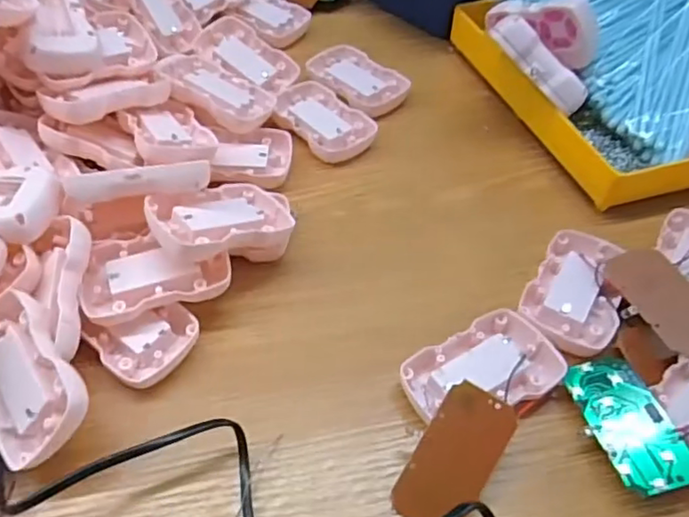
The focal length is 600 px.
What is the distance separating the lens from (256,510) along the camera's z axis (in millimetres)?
294

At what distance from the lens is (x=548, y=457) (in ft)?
1.069

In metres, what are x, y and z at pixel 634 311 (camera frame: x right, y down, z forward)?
(0.170, 0.031, 0.371)

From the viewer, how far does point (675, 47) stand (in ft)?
1.552

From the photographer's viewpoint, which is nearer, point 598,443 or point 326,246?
point 598,443

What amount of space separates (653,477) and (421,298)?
0.155m

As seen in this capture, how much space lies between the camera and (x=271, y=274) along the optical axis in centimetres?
39.5

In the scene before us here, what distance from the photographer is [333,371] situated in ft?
1.164

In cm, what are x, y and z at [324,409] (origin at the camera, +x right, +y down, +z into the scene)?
(-1.2, 8.6, 33.6)

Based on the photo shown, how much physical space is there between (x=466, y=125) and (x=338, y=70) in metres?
0.122

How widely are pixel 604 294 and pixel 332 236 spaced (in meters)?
0.177

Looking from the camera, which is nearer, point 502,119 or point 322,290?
point 322,290

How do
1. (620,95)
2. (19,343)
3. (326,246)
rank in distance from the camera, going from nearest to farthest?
(19,343)
(326,246)
(620,95)

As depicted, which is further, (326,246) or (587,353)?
(326,246)

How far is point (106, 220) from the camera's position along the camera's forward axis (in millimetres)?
376

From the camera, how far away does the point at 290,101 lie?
497 mm

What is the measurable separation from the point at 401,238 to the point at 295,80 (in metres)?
0.185

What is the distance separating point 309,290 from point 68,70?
22.6cm

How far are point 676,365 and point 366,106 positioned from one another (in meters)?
0.293

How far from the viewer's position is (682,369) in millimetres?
353

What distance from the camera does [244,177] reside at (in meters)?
0.434

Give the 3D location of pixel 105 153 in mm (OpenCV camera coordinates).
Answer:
(-165, -72, 400)

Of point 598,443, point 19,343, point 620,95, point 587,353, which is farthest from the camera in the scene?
point 620,95
